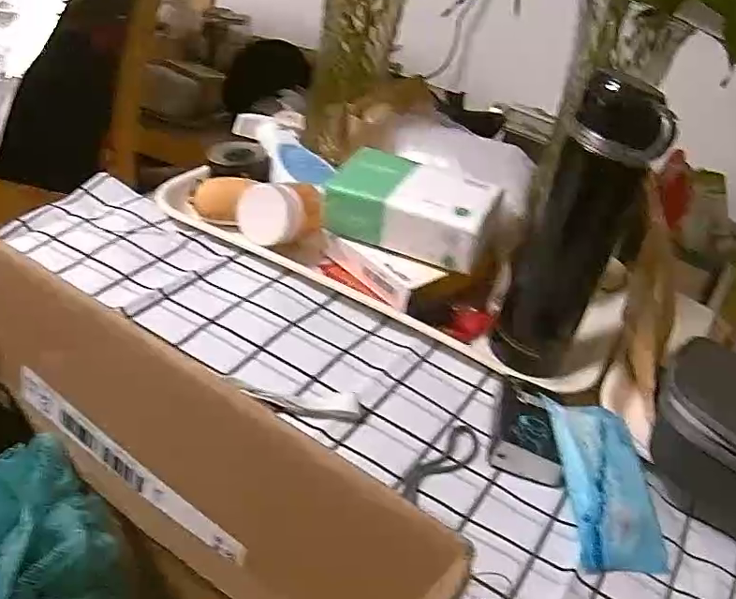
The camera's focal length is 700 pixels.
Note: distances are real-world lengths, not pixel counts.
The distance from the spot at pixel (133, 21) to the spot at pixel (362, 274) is 0.525 m.
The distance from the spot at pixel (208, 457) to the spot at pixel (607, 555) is 0.285 m.
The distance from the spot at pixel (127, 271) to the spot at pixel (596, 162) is 0.374 m.
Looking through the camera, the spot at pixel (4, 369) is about 0.284 m away.
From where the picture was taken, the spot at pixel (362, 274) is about 0.598 m away.
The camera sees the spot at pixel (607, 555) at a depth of 0.396 m.
